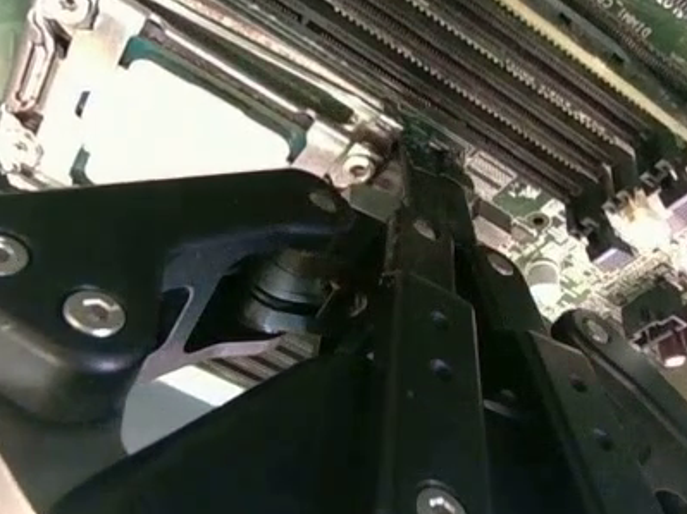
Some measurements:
> What's the depth of the spot at x=112, y=375 in this frame?
It's about 6.9 cm away.
> distance camera the spot at x=608, y=475
I'd estimate 7.6 cm.
> Which has more distance from the camera: the spot at x=555, y=281 or the spot at x=670, y=133?
Looks like the spot at x=555, y=281.
> Who's closer to the camera, the spot at x=76, y=411 or the spot at x=353, y=98?
The spot at x=76, y=411 sits closer.
> please estimate depth for the spot at x=186, y=28
13.7 cm or so.
